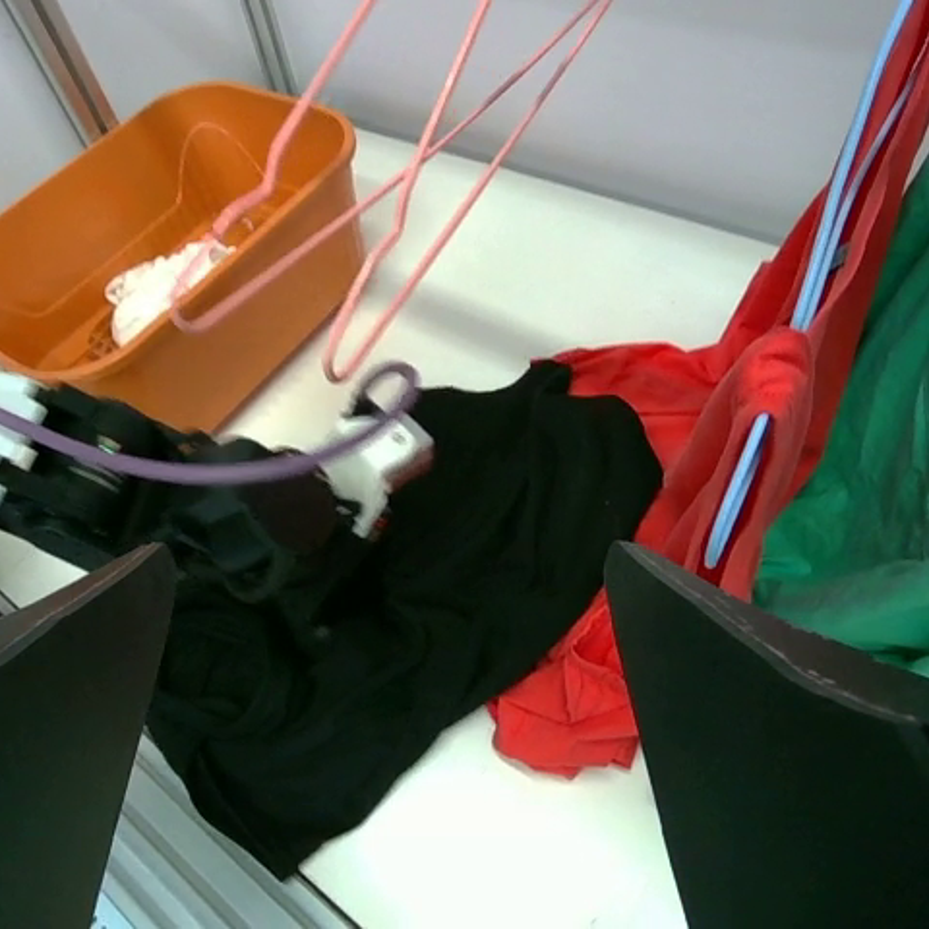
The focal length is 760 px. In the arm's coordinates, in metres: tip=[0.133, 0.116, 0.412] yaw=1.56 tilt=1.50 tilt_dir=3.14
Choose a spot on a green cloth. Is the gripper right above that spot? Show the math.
Green cloth: pixel (918, 566)
Spot straight below the gripper: (500, 870)
Offset right in the image: about 0.182 m
Offset up in the image: about 0.068 m
Image right, in the arm's axes = (cos(yaw), sin(yaw)) = (cos(1.56), sin(1.56)) = (0.011, 1.000)
Image up, in the arm's axes = (-sin(yaw), cos(yaw)) = (-1.000, 0.011)
Move = offset right * image right + offset up * image up = 0.182 * (0.011, 1.000) + 0.068 * (-1.000, 0.011) = (-0.066, 0.183) m
Goal = tip + move = (0.133, 0.116) + (-0.066, 0.183) = (0.067, 0.299) m
Distance to move = sqrt((-0.066)^2 + 0.183^2) = 0.195 m
Lined up (within 0.02 m)? 0.195 >= 0.02, so no
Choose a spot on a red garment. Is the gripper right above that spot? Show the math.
Red garment: pixel (566, 720)
Spot straight below the gripper: (500, 870)
Offset right in the image: about 0.050 m
Offset up in the image: about 0.076 m
Image right, in the arm's axes = (cos(yaw), sin(yaw)) = (cos(1.56), sin(1.56)) = (0.011, 1.000)
Image up, in the arm's axes = (-sin(yaw), cos(yaw)) = (-1.000, 0.011)
Move = offset right * image right + offset up * image up = 0.050 * (0.011, 1.000) + 0.076 * (-1.000, 0.011) = (-0.075, 0.051) m
Goal = tip + move = (0.133, 0.116) + (-0.075, 0.051) = (0.058, 0.167) m
Distance to move = sqrt((-0.075)^2 + 0.051^2) = 0.091 m
Lined up (within 0.02 m)? 0.091 >= 0.02, so no
